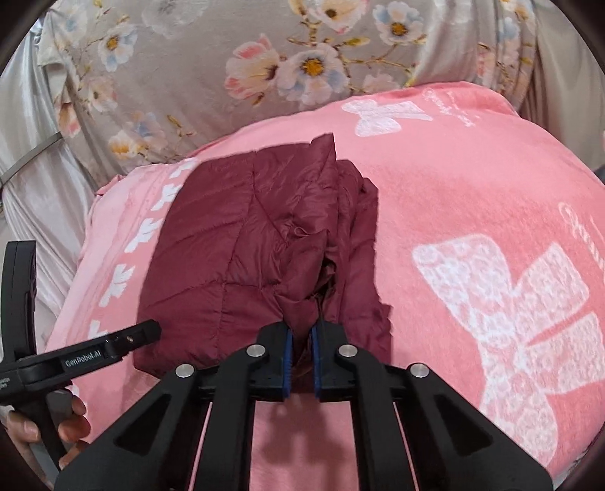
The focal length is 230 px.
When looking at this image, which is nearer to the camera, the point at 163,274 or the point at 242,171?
the point at 163,274

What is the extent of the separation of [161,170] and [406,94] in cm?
86.6

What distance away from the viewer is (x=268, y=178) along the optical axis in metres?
0.207

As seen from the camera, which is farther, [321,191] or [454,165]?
[454,165]

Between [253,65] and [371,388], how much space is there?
2.378 feet

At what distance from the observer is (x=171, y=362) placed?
143 millimetres

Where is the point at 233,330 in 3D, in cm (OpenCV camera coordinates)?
(-4.3, 5.4, 13.5)

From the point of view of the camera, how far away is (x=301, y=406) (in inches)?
6.18

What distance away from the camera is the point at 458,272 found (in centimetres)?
19.5

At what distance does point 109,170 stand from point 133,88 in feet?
1.264

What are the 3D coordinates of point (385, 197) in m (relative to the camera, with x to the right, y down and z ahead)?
(0.115, -0.065, 0.302)

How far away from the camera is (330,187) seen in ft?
0.543

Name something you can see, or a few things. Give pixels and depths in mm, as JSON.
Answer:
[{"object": "floral sheet", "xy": [265, 68], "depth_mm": 517}, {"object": "blanket", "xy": [473, 211], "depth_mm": 235}]

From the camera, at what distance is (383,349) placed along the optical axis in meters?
0.153

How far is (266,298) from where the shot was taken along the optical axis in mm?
142

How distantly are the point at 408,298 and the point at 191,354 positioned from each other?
7.45 inches

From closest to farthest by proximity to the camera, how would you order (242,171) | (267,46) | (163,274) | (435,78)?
(163,274) → (242,171) → (267,46) → (435,78)

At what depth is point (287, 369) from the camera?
0.069 m
